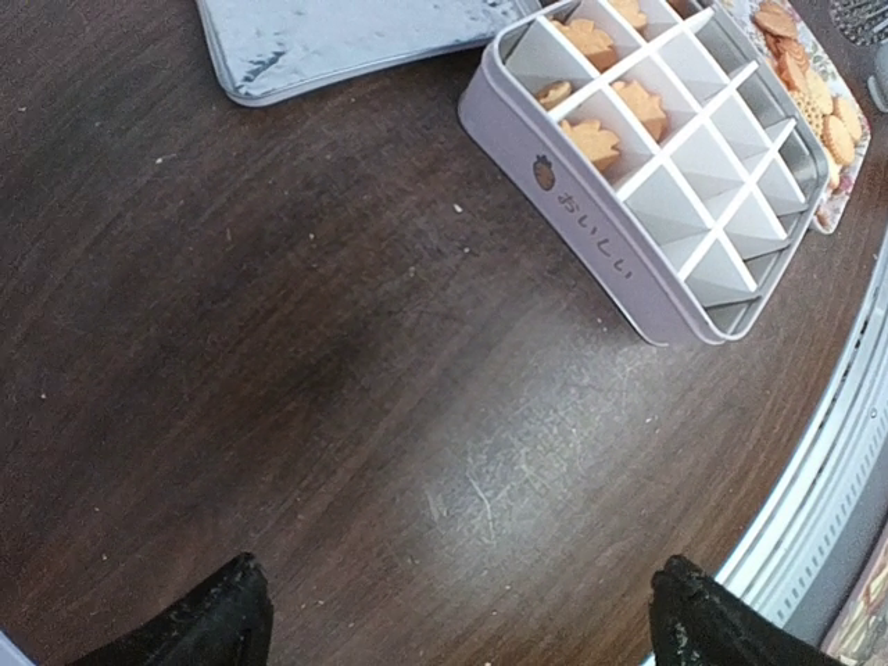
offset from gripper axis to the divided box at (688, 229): Right by 11.5 centimeters, up by 5.4 centimeters
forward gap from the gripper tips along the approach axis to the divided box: 15.5 centimeters
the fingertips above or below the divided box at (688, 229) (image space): Below
